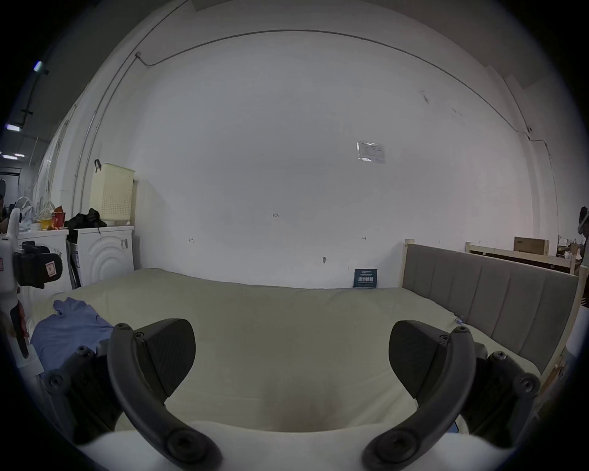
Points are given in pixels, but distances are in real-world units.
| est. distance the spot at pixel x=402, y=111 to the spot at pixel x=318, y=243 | 1391 mm |
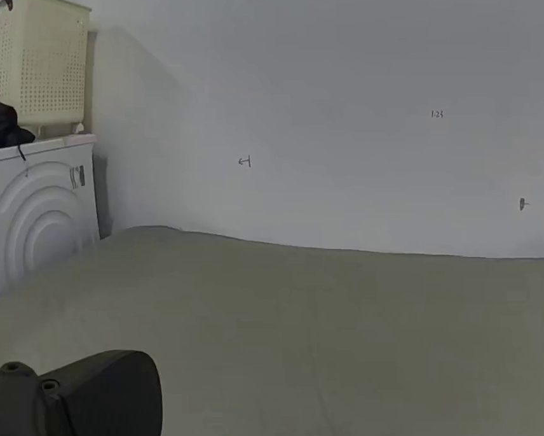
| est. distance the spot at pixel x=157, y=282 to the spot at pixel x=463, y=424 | 770 mm |
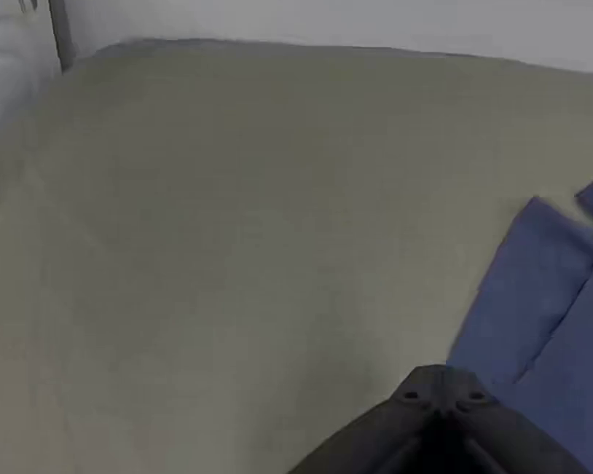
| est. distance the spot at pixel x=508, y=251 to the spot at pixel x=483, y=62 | 571 mm |
